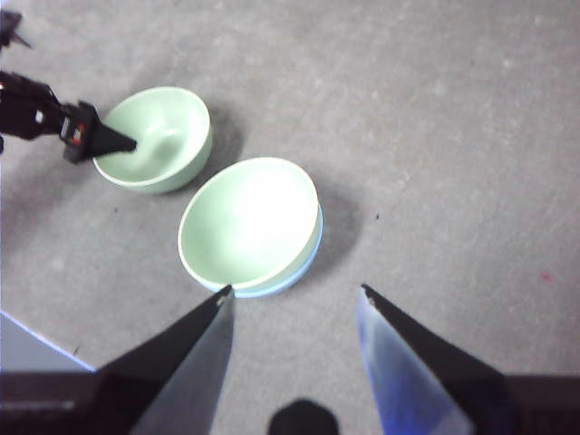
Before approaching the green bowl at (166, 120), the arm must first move 16 cm left and 0 cm up.
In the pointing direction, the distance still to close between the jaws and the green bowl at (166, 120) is 39 cm.
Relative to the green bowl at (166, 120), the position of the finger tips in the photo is lower.
